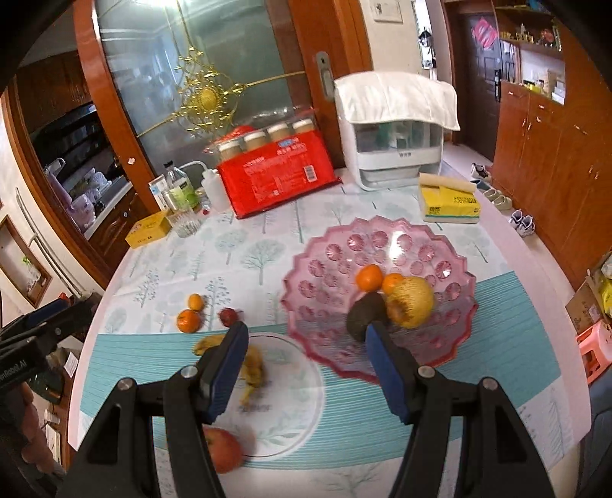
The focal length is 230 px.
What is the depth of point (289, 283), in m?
0.334
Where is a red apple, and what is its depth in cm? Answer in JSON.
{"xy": [224, 448], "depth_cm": 20.3}
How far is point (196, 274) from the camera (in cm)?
49.6
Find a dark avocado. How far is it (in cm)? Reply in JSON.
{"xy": [370, 308], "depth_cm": 30.0}
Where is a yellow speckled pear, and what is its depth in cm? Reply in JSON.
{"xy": [411, 300], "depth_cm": 26.8}
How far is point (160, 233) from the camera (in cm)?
64.1
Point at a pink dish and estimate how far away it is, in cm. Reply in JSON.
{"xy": [321, 291], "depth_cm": 36.4}
